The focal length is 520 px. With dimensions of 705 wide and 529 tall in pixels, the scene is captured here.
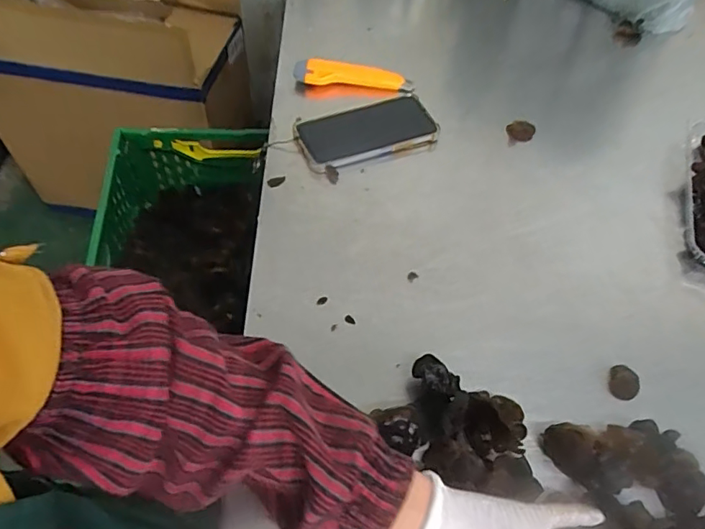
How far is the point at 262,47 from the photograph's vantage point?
1.390m

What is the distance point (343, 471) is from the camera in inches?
12.38

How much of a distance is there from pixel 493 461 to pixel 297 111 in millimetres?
449

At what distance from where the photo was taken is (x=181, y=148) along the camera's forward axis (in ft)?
3.140

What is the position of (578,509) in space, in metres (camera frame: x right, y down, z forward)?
(0.160, 0.174, 0.369)

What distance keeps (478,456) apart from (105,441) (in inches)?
10.84

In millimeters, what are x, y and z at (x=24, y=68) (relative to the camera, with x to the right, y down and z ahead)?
(-731, -437, 1160)

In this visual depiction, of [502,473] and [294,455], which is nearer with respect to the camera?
[294,455]

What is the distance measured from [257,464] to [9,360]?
15.1 cm

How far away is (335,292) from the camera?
50.5cm

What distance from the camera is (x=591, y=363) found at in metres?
0.479

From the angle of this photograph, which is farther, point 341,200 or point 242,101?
point 242,101

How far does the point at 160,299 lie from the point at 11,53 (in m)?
1.135

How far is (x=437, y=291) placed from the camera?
1.701 ft

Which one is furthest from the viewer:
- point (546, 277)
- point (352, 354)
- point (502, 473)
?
point (546, 277)

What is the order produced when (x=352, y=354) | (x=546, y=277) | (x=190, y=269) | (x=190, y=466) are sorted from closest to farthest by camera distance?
(x=190, y=466)
(x=352, y=354)
(x=546, y=277)
(x=190, y=269)

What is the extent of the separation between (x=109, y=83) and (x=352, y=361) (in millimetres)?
975

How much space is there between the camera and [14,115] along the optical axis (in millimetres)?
1388

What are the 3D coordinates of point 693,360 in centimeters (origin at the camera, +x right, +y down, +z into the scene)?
(32.2, 9.1, 49.1)

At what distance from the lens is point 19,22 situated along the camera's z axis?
1084 millimetres

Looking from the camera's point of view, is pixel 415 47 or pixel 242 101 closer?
pixel 415 47

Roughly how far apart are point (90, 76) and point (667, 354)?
118.2 centimetres

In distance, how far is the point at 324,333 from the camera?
1.582 ft
